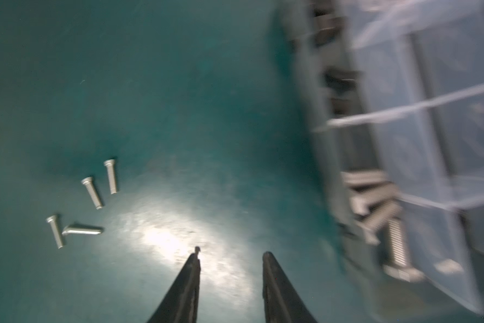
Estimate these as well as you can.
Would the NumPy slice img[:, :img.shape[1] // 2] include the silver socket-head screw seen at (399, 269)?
no
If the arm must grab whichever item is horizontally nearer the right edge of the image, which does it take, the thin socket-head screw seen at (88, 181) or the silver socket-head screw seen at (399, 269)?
the silver socket-head screw
